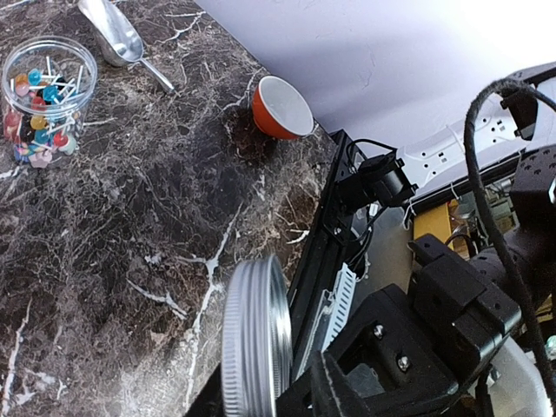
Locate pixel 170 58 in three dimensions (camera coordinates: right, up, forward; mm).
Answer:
(-154, 232, 402)

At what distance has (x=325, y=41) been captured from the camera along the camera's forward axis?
555mm

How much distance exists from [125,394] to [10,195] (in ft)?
0.692

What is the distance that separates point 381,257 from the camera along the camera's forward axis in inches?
23.14

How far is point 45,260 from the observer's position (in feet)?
0.693

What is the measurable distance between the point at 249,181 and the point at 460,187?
0.561 meters

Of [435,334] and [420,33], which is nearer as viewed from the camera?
[435,334]

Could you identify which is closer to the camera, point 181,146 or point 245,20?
point 181,146

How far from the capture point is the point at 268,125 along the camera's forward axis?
1.447 feet

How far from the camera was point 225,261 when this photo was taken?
0.344 metres

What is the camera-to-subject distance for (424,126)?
24.55 inches

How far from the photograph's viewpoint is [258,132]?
47.3 cm

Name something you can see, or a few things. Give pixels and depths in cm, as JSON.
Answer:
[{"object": "bowl", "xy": [282, 108], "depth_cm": 48.3}]

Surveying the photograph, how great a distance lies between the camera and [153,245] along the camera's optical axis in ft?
0.956

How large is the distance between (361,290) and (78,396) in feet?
1.485

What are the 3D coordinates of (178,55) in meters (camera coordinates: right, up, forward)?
(-0.146, 0.245, 0.416)

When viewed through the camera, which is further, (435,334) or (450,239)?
(450,239)

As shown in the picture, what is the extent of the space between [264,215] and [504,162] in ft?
2.019
